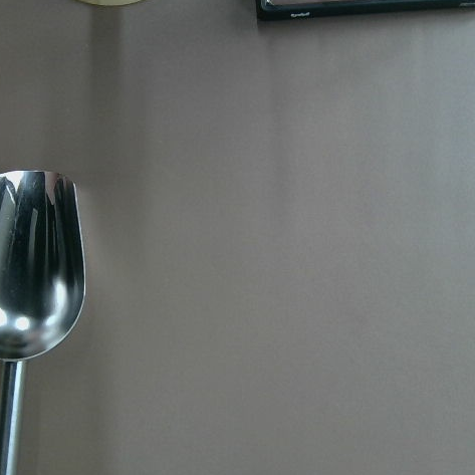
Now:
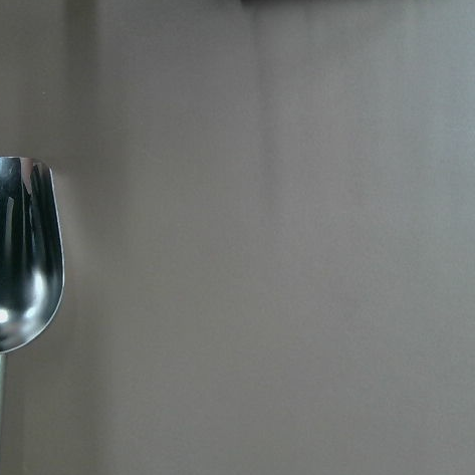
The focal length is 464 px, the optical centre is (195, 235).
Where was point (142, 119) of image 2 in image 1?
[161, 137]
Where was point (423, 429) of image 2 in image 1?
[426, 443]
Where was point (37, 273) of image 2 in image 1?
[58, 283]
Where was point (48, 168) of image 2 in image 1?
[71, 181]
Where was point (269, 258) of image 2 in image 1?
[280, 273]
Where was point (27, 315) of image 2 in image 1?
[47, 323]
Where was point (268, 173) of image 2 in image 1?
[281, 191]
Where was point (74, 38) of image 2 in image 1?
[99, 60]
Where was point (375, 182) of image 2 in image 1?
[382, 202]
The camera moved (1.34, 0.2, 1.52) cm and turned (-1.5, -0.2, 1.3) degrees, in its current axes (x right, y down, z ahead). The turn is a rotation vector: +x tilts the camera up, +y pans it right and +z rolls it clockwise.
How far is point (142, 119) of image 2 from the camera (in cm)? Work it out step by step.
Same point in image 1: (161, 137)
Lens distortion: small
With the camera's turn undone = (161, 137) rotated by (1.5, 0.2, -1.3) degrees = (160, 125)
Disparity in x = 160 − 142 = 18 px
Pixels from centre = 160 − 195 = -35 px
Depth = (focal length × move right − pixels from centre × move ahead) / disparity = (464 × 1.34 − (-35) × 1.52) / 18 = (621.76 − (-53.2)) / 18 = 674.96 / 18 = 37.5 cm
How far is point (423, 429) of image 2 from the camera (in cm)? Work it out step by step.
Same point in image 1: (426, 443)
Lens distortion: small
With the camera's turn undone = (426, 443) rotated by (1.5, 0.2, -1.3) degrees = (430, 424)
Disparity in x = 430 − 423 = 7 px, too small to triangulate
Depth by eye ≈ 38.1 cm
